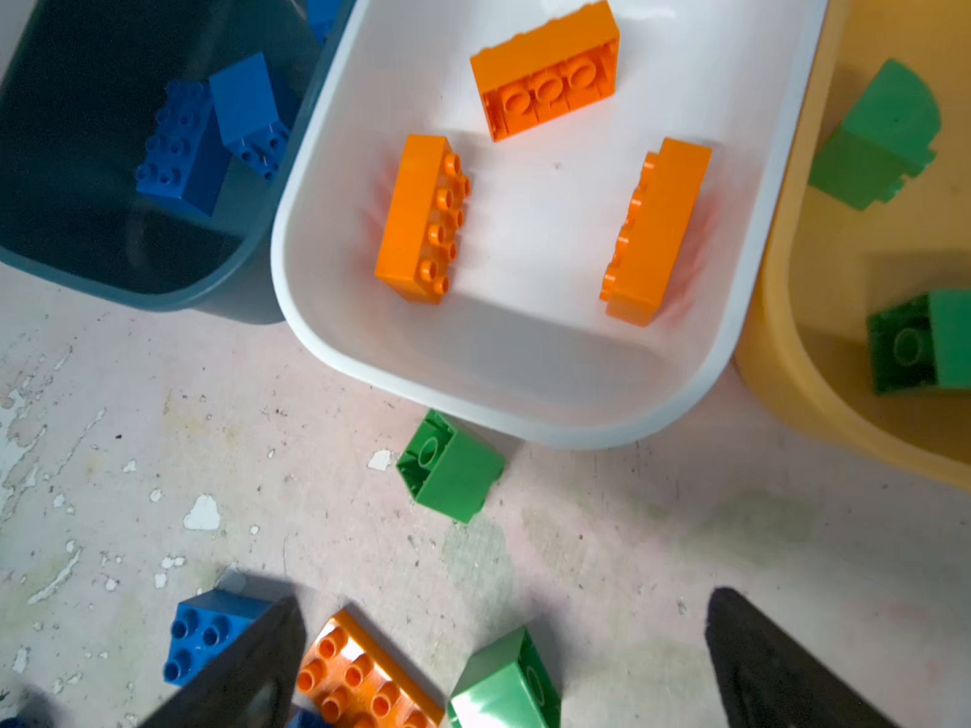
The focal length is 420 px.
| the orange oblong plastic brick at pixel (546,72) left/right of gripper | right |
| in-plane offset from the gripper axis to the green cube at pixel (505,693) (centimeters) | right 0.3 / down 7.7 |
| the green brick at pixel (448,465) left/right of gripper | left |
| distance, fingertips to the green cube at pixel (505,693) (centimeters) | 8.0 |
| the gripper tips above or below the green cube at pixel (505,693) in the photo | above |
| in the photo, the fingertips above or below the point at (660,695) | above |
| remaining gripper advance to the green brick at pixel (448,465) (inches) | 2.9 |
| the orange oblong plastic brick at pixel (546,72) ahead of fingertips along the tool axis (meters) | 0.161 |
